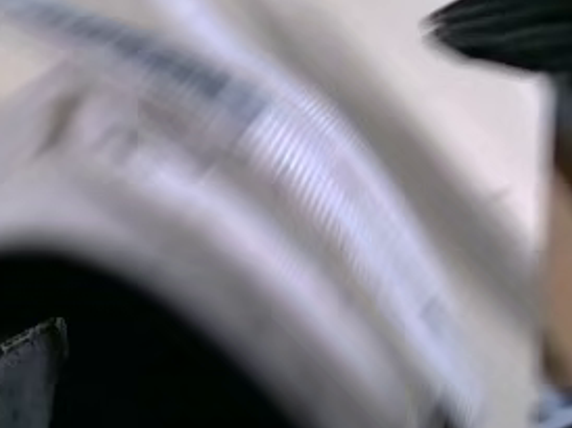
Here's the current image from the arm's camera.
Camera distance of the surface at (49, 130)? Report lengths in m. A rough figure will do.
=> 0.10 metres
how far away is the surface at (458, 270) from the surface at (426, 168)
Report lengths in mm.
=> 55 millimetres
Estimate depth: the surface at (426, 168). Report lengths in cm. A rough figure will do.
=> 38 centimetres
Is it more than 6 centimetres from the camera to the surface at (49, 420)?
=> yes
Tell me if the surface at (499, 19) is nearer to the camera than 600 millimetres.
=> yes
